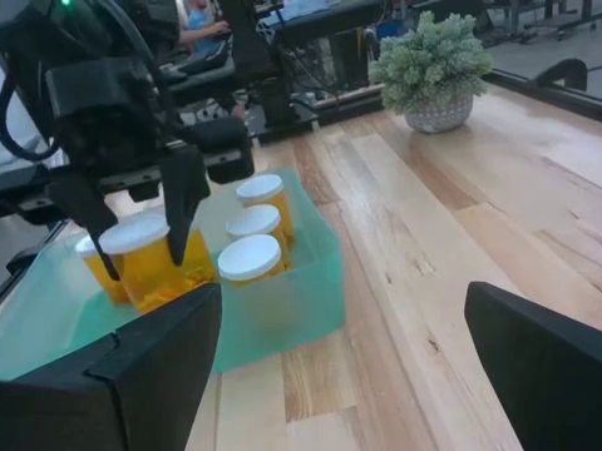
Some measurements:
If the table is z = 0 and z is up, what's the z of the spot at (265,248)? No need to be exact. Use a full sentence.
Relative to the table, the height of the spot at (265,248) is 7 cm.

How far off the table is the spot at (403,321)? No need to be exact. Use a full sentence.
Measured up from the table, the spot at (403,321) is at 0 cm.

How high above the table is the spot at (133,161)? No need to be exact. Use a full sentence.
Relative to the table, the height of the spot at (133,161) is 14 cm.

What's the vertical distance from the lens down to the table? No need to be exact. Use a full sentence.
The camera is 22 cm above the table.

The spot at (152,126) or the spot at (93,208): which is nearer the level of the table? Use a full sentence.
Of the spot at (152,126) and the spot at (93,208), the spot at (93,208) is lower.

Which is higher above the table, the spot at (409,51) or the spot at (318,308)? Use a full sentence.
Of the spot at (409,51) and the spot at (318,308), the spot at (409,51) is higher.

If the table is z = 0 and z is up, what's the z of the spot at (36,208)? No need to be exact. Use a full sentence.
The spot at (36,208) is 12 cm above the table.

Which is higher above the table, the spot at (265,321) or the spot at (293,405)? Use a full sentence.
The one that's higher is the spot at (265,321).

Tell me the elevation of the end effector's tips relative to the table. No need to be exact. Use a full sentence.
To bring its tips level with the table, the hand must descend 14 cm.

